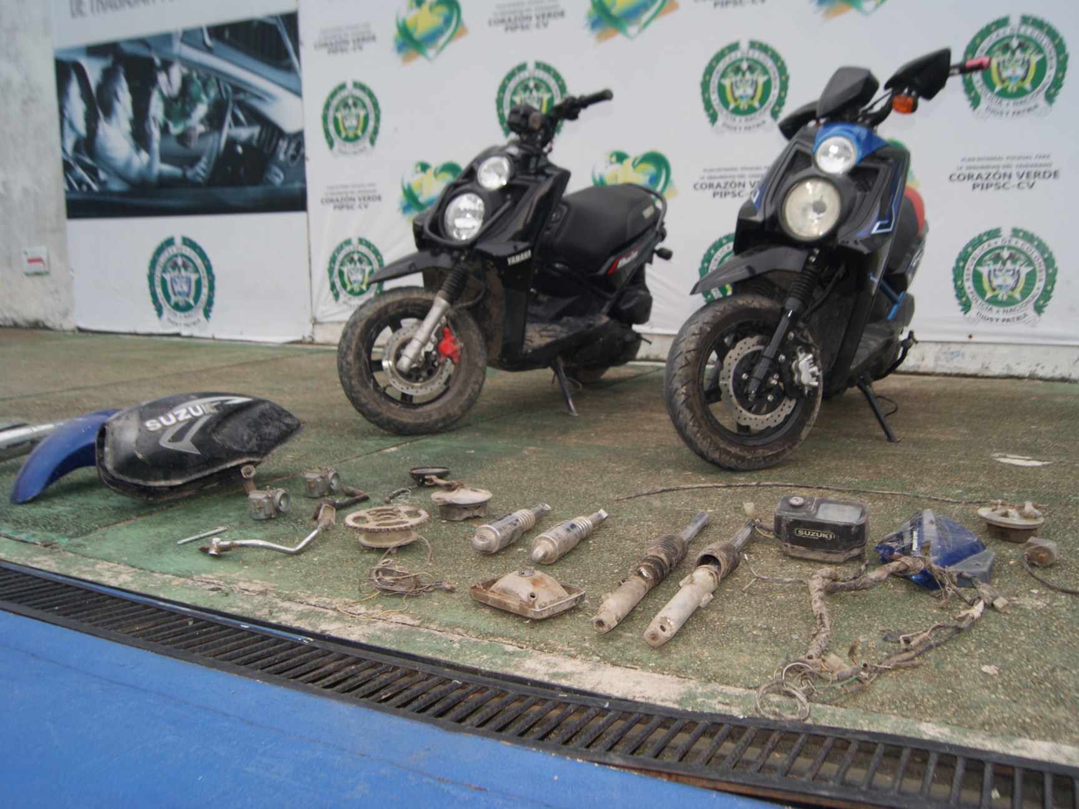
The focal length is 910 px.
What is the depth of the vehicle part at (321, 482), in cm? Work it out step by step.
Edges: (303, 479), (340, 479)
Physical size: about 8.8 cm
Size in pixels = 340 - 303 = 37 px
Distance from the camera = focal length * physical size / size in pixels = 910 * 8.8 / 37 = 216.4 cm
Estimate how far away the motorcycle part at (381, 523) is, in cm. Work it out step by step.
Edges: (344, 519), (428, 519)
Physical size: about 16.6 cm
Size in pixels = 428 - 344 = 84 px
Distance from the camera = focal length * physical size / size in pixels = 910 * 16.6 / 84 = 179.8 cm
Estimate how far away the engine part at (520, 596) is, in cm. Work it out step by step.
Edges: (470, 588), (583, 595)
Physical size: about 18.9 cm
Size in pixels = sqrt((583 - 470)^2 + (595 - 588)^2) = 113 px
Distance from the camera = focal length * physical size / size in pixels = 910 * 18.9 / 113 = 152.2 cm
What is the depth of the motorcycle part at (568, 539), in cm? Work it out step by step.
Edges: (532, 560), (603, 509)
Physical size: about 17.1 cm
Size in pixels = sqrt((603 - 532)^2 + (560 - 509)^2) = 87 px
Distance from the camera = focal length * physical size / size in pixels = 910 * 17.1 / 87 = 178.9 cm
